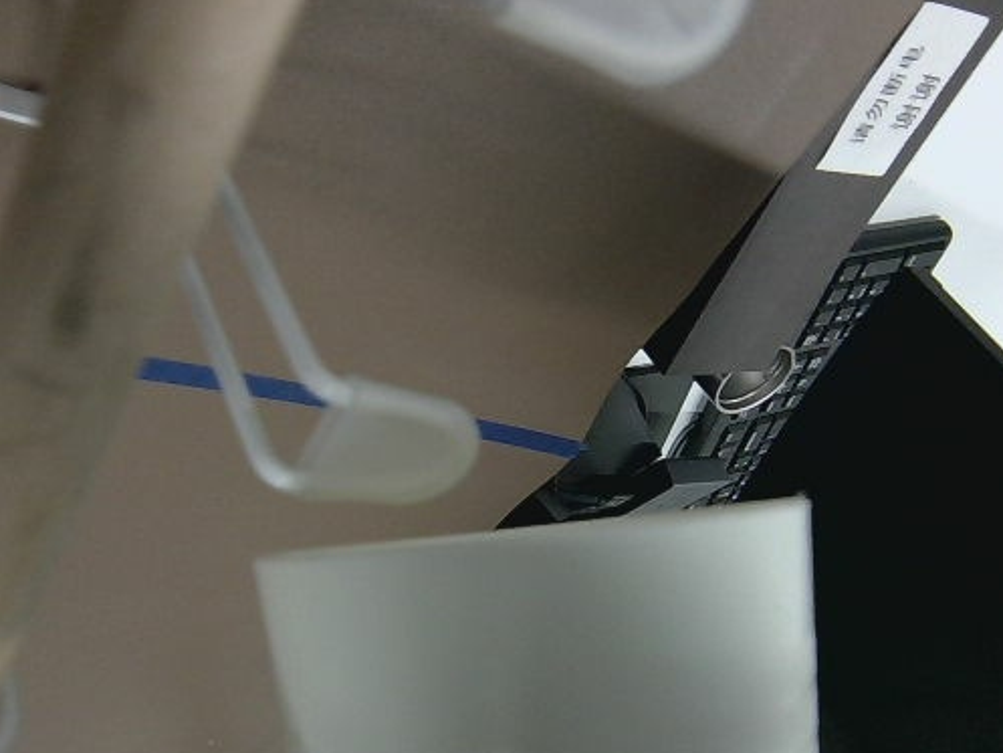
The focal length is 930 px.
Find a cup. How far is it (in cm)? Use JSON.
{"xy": [555, 721], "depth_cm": 11.2}
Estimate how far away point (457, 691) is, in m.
0.113
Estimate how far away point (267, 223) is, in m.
0.284
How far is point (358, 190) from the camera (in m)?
0.289
